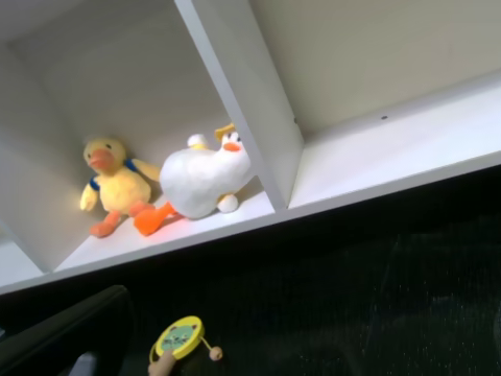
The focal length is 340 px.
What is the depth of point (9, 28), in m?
0.389
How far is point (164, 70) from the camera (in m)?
0.421
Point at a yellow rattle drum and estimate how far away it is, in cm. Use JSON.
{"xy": [182, 339], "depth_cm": 33.8}
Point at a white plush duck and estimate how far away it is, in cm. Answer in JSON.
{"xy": [204, 174], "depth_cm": 34.9}
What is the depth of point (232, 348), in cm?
32.5
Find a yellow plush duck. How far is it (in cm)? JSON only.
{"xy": [110, 188], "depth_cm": 44.9}
